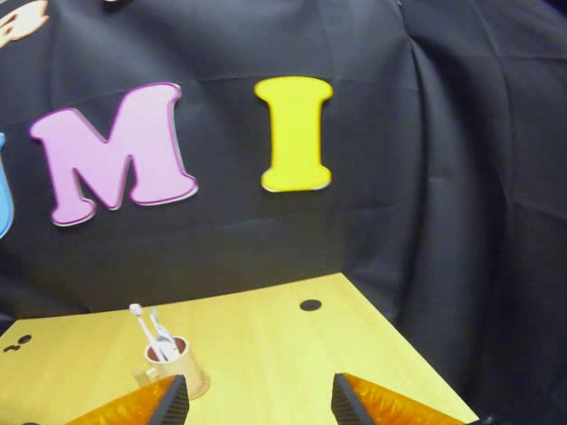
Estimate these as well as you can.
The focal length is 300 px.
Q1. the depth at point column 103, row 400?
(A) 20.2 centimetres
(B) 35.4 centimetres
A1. B

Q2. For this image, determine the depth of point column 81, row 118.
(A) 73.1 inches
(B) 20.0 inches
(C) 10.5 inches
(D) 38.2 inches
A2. B

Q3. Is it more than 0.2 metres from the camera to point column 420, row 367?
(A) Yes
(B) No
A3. A

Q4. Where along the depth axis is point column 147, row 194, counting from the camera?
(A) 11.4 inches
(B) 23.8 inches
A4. B

